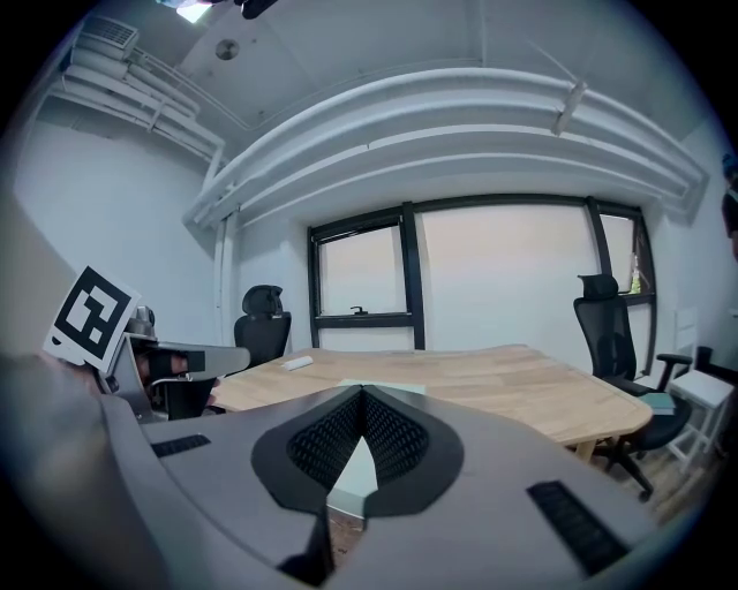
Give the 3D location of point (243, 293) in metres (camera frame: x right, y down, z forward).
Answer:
(-1.201, -0.045, 1.501)

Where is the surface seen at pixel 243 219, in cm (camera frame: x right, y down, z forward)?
(-129.0, -82.2, 152.1)

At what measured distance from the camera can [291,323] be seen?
126.7cm

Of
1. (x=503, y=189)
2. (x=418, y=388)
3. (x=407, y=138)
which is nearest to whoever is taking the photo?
(x=418, y=388)

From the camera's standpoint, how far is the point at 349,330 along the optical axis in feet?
4.640

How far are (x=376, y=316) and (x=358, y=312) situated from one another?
16.9 centimetres

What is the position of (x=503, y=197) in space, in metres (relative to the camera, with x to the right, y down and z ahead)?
(1.017, -0.750, 1.004)

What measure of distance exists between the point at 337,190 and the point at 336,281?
2.411 feet

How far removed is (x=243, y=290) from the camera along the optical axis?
150.3cm

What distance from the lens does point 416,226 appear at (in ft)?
4.092

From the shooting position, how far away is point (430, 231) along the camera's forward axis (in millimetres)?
1224

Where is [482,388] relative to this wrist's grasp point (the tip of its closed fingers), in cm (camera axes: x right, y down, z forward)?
(35.3, 22.0, 32.7)

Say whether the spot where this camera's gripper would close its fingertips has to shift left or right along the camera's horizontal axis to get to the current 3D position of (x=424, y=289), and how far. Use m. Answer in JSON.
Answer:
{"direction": "right", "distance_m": 0.427}

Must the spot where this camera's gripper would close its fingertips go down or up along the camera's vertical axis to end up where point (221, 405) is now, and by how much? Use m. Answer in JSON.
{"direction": "down", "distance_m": 0.287}

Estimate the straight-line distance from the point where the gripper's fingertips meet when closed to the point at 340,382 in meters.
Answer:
0.564

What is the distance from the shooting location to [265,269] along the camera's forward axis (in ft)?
4.588

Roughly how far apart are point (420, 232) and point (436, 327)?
2.369 ft

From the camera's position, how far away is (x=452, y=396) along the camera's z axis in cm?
42.7

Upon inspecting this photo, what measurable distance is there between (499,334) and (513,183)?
1075 millimetres

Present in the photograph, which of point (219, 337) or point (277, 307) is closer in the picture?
point (277, 307)

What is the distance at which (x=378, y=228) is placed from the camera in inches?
52.47

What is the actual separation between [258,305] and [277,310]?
0.366 ft

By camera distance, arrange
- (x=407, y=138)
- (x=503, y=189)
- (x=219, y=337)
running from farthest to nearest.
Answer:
(x=219, y=337)
(x=503, y=189)
(x=407, y=138)

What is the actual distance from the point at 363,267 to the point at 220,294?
1.324 m

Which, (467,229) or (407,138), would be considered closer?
(407,138)

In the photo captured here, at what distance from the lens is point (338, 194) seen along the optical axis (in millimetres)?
1176

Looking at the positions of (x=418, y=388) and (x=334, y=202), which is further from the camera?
(x=334, y=202)
